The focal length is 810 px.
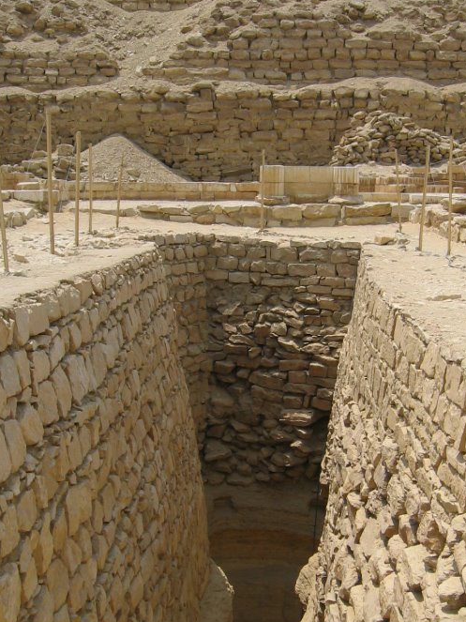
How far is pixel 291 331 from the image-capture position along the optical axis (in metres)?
11.3

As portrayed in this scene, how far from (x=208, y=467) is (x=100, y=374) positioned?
6.14 metres

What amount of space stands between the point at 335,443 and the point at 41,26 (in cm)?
2040

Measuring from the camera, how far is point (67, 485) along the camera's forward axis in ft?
15.2

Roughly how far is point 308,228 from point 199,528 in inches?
242

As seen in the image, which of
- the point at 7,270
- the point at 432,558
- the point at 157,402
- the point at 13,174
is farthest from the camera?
the point at 13,174

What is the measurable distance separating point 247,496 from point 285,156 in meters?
13.3

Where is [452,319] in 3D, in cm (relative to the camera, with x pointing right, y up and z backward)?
(144, -5, -527)

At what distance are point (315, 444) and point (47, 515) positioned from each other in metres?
7.49

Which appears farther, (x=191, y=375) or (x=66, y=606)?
(x=191, y=375)

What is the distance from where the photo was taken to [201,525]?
9.29 metres

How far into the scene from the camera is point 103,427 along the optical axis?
5.57 metres

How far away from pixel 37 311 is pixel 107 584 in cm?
180

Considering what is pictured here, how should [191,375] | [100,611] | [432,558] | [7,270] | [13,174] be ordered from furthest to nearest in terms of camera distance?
[13,174] > [191,375] > [7,270] > [100,611] > [432,558]

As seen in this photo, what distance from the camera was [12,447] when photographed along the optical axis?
3844 millimetres

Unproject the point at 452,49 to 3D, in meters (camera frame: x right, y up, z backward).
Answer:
(6.52, 7.75, -24.24)

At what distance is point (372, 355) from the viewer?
7.14m

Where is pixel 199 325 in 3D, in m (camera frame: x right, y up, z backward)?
(-0.46, -0.20, -11.31)

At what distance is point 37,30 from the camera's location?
83.7 feet

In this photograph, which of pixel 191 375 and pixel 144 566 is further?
pixel 191 375

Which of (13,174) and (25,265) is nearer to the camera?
(25,265)

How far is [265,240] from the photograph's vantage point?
11.4 metres

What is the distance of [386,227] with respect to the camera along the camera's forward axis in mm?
13578
